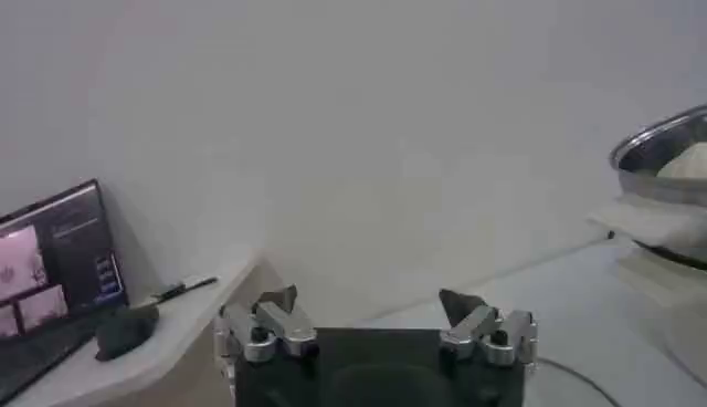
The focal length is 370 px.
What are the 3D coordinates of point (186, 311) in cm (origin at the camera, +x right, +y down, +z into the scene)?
(-23.2, 15.1, 51.1)

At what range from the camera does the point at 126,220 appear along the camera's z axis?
709 mm

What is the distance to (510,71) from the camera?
0.59 meters

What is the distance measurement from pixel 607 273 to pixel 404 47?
18.79 inches

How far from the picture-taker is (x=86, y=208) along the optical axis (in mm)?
682

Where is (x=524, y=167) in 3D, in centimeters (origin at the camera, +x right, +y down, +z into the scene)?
(30.0, -6.3, 62.9)

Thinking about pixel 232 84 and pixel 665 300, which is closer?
pixel 665 300

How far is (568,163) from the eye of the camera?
62.1cm

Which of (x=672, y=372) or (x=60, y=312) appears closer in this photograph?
(x=672, y=372)

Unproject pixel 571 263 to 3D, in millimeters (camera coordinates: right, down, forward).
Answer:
(375, 102, 616)

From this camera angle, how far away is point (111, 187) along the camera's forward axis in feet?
2.28

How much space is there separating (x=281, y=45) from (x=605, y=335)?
0.63 metres

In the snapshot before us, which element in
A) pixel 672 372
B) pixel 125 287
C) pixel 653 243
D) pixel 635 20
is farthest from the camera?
pixel 125 287

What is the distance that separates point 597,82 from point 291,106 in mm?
506

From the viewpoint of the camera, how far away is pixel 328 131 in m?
0.64

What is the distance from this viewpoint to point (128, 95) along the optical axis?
0.65 meters

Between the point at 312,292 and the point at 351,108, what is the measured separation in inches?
14.15

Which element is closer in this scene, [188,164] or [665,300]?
[665,300]

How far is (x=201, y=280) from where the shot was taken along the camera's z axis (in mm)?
644

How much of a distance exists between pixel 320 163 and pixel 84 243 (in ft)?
1.55

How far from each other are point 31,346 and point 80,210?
242 mm

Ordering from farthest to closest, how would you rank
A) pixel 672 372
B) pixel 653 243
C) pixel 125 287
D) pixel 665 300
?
pixel 125 287 > pixel 672 372 > pixel 665 300 > pixel 653 243

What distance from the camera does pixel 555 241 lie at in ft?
2.15
